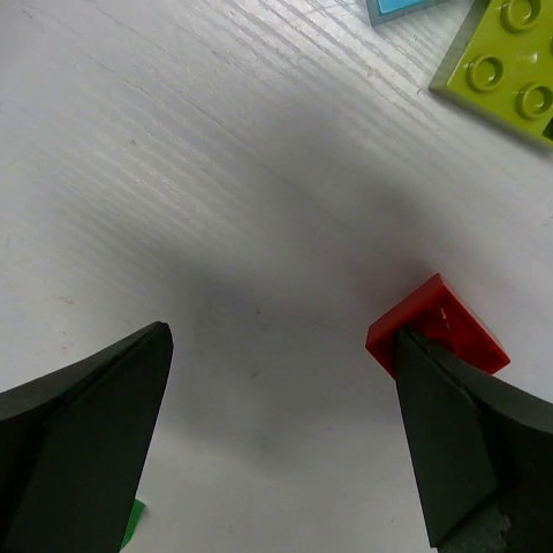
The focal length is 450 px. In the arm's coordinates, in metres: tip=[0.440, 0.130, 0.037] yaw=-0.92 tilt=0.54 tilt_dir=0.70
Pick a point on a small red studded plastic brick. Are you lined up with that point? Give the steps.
Small red studded plastic brick: at (431, 310)
Going straight down, the gripper lands at: (284, 307)
Offset right in the image ~ 0.050 m
Offset up in the image ~ 0.007 m
Image right, in the arm's axes = (cos(yaw), sin(yaw)) = (cos(-0.92), sin(-0.92)) = (0.606, -0.796)
Image up, in the arm's axes = (-sin(yaw), cos(yaw)) = (0.796, 0.606)
Move = offset right * image right + offset up * image up = 0.050 * (0.606, -0.796) + 0.007 * (0.796, 0.606) = (0.036, -0.036) m
Goal = tip + move = (0.440, 0.130) + (0.036, -0.036) = (0.476, 0.094) m
Distance to move = sqrt(0.036**2 + (-0.036)**2) = 0.051 m
Lined up (within 0.02 m)? 0.051 >= 0.02, so no
